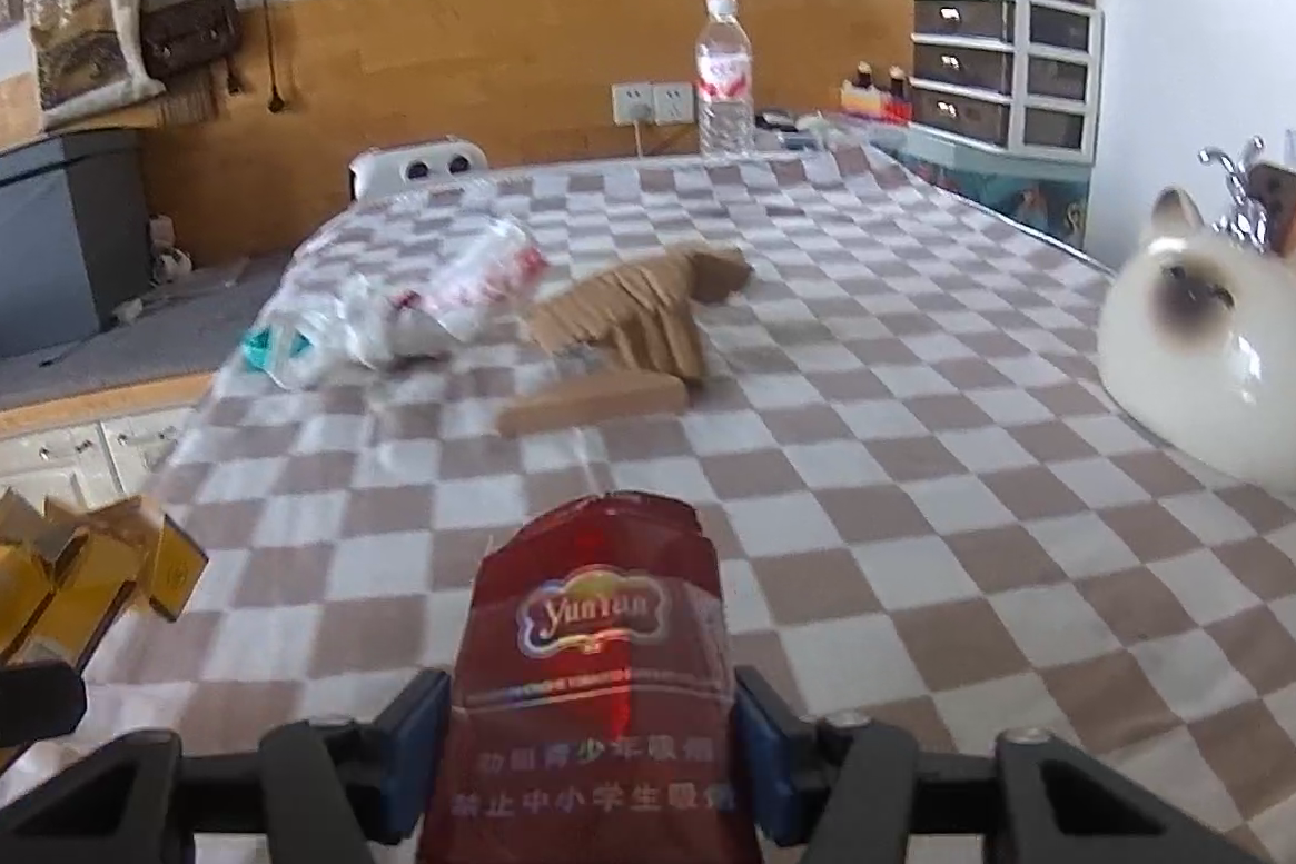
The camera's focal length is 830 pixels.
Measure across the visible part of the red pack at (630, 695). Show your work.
Physical size: about 4.6 cm
Opposite edges: (451, 692), (736, 697)
Apparent size = sqrt((736 - 451)^2 + (697 - 692)^2) = 285 px
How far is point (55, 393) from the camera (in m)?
1.11
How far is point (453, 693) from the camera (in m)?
0.13
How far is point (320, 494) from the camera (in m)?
0.34
